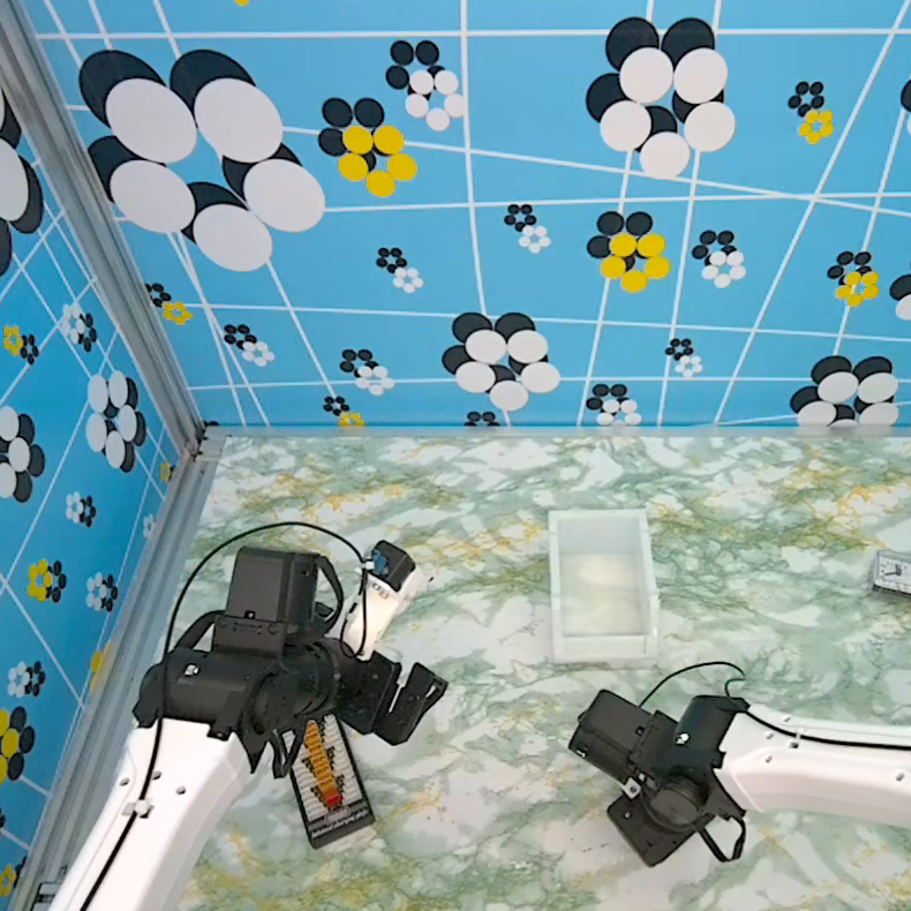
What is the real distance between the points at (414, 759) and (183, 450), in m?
0.631
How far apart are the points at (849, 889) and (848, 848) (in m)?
0.040
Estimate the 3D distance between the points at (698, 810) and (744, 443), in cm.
69.7
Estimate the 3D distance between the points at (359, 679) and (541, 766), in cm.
30.4
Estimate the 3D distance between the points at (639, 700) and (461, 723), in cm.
20.1
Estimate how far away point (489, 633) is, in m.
1.022
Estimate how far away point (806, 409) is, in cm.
124.1
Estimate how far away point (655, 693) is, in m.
0.819
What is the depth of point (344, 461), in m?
1.201
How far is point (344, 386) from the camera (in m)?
1.211
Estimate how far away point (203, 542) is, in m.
1.107
